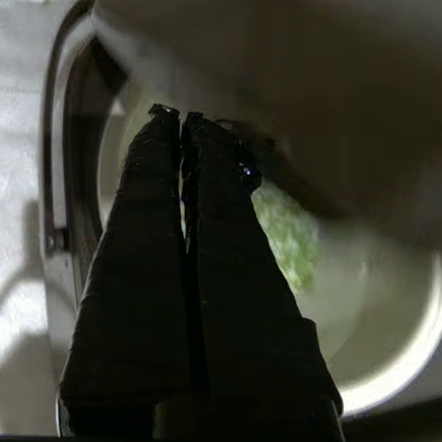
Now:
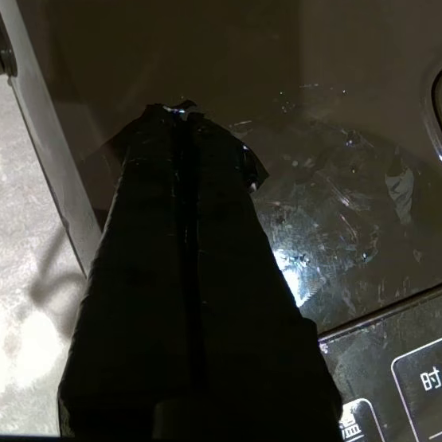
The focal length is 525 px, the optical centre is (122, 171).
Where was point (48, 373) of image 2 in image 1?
out of view
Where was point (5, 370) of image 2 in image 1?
out of view
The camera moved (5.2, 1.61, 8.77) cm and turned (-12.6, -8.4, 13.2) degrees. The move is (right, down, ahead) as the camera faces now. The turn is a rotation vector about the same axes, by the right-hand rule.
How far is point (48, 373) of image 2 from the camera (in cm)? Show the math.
Match in image 1: out of view, so can't triangulate
Depth ≈ 32.9 cm
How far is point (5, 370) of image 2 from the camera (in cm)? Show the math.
Match in image 1: out of view, so can't triangulate
Depth ≈ 32.7 cm
